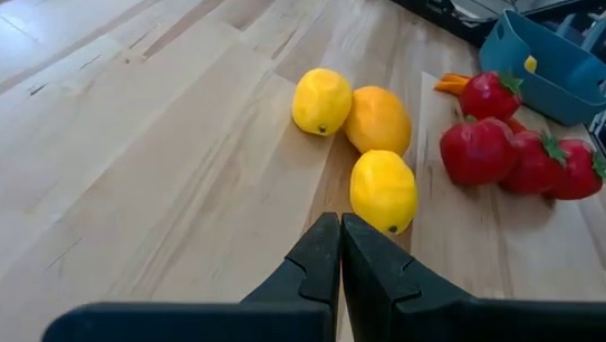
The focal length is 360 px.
- estimated 3D distance, the point at (599, 252) to the point at (415, 97) (inches): 10.2
- estimated 3D distance, the point at (246, 186) to the point at (328, 154) (inches): 3.4
- estimated 3D distance, the point at (509, 234) to the point at (427, 178) (inches): 3.7
- which nearer the point at (603, 329) vs the point at (328, 154): point at (603, 329)
